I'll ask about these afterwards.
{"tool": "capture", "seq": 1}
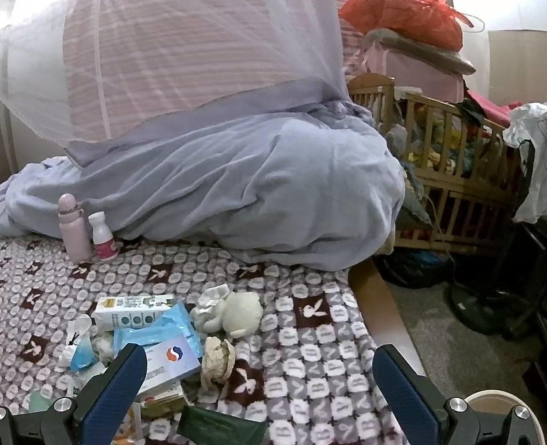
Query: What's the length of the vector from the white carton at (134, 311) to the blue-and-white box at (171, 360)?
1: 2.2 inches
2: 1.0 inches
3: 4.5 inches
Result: 3
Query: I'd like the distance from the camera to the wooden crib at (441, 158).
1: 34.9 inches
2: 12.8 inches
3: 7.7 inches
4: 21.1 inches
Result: 1
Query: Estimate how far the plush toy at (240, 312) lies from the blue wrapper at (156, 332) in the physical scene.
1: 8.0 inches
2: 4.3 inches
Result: 2
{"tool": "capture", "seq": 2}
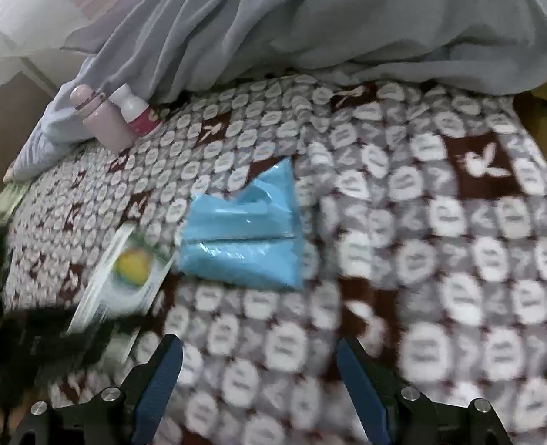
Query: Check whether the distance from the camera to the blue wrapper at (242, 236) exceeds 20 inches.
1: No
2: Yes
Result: 1
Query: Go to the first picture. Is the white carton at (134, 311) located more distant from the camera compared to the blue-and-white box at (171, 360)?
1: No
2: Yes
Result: 2
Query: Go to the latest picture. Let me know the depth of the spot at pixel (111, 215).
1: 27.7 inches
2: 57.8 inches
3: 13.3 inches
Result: 3
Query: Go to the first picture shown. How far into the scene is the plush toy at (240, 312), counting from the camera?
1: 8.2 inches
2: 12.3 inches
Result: 2
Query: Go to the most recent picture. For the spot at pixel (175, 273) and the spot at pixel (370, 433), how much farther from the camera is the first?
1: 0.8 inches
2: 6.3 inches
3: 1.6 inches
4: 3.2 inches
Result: 2
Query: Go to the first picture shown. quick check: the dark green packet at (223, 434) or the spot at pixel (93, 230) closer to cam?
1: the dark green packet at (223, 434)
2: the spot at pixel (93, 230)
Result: 1
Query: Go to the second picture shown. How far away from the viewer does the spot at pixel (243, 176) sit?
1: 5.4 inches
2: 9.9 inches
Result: 2
